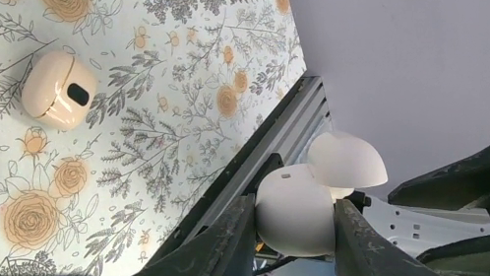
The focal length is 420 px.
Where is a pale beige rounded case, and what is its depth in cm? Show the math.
Pixel: (62, 84)
Edge pixels: (44, 122), (76, 58)
Size in the image = √((76 - 44)² + (122 - 58)²) = 72 px
Physical size ≈ 5.2 cm
Depth = focal length × physical size / size in the image = 420 × 5.2 / 72 = 30.3 cm
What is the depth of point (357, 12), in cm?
66.9
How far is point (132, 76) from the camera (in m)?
0.38
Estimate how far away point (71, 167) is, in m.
0.33
